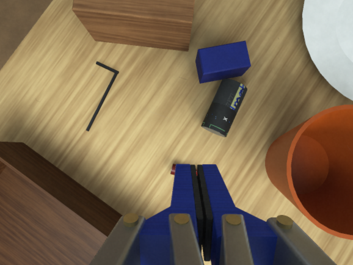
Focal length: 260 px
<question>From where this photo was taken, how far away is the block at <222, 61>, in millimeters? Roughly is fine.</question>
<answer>230 millimetres, roughly.</answer>
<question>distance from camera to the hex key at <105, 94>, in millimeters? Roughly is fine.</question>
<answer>It's 259 millimetres away.</answer>
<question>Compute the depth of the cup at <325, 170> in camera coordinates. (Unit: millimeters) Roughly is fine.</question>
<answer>Maybe 254 millimetres.</answer>
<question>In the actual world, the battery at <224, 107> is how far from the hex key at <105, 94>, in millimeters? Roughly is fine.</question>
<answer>That's roughly 119 millimetres.</answer>
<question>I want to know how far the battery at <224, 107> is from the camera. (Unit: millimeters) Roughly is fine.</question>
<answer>Roughly 235 millimetres.</answer>
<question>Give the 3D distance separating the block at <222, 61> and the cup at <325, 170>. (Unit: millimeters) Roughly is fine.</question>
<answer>I get 145 millimetres.</answer>
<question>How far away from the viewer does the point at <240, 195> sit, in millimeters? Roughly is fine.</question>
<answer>About 256 millimetres from the camera.</answer>
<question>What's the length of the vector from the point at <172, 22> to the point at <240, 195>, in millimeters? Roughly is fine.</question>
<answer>approx 172 millimetres</answer>
